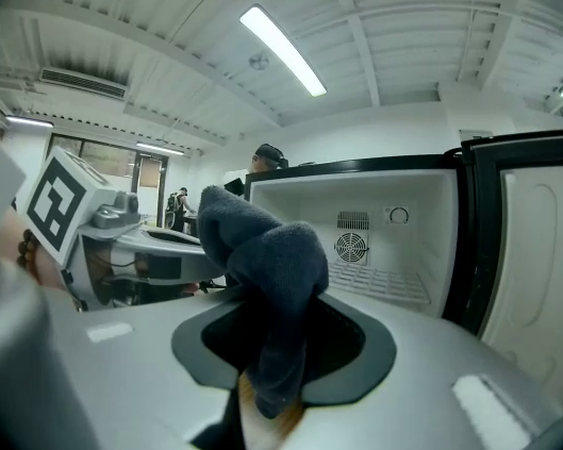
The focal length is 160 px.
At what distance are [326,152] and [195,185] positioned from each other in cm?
399.7

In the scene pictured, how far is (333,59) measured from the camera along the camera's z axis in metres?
1.21

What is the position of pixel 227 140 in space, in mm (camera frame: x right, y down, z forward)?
(-1437, -2158, 3724)

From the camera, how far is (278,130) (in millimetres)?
2846

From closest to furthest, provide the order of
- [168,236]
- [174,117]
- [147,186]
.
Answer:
[168,236] < [174,117] < [147,186]

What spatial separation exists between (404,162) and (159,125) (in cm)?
412.7

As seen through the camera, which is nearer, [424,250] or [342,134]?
[424,250]

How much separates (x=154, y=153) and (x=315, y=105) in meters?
4.49

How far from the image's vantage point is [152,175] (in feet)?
12.41

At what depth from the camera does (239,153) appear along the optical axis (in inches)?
134.49

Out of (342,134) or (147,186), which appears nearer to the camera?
(342,134)

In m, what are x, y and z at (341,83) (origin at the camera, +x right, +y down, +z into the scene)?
(0.799, -1.890, 1.593)

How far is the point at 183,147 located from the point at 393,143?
5.08m

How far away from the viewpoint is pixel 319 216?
1.586 ft

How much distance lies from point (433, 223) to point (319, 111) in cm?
290.0

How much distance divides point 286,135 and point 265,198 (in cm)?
283.3

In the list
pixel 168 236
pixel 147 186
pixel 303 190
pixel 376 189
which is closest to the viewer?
pixel 168 236

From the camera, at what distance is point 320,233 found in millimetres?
485

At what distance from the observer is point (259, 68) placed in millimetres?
1165

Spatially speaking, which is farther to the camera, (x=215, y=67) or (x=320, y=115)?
(x=320, y=115)

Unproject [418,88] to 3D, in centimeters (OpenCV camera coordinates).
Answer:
(189.6, -182.0, 129.1)

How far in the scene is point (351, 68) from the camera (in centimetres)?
130.1

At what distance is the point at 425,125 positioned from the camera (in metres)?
1.42
